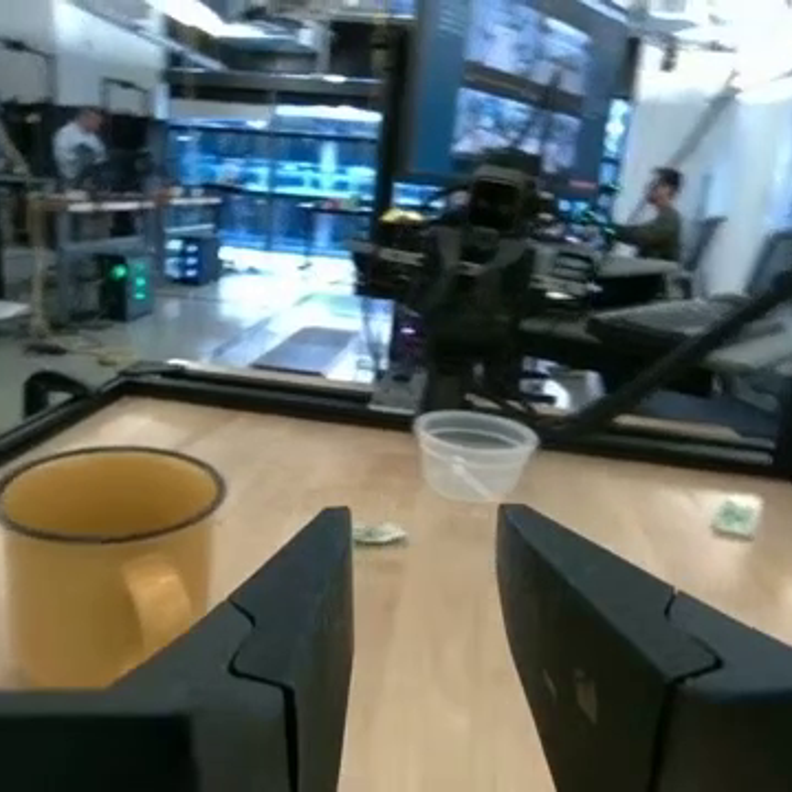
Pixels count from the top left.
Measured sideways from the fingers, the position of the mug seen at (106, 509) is 152mm to the left.
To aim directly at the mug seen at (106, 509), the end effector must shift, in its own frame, down.
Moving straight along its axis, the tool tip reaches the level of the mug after 265mm.
